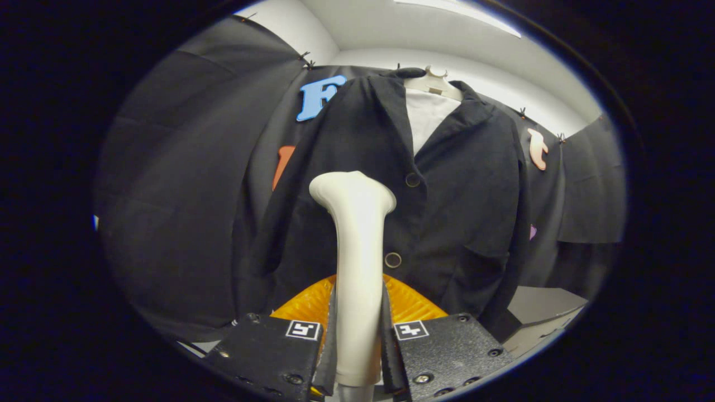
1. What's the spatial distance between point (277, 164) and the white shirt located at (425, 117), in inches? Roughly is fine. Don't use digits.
twenty-seven inches
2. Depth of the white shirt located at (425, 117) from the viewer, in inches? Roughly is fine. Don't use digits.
ten inches
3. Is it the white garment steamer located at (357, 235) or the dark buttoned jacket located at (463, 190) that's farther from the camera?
the dark buttoned jacket
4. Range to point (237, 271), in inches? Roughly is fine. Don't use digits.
twenty-seven inches
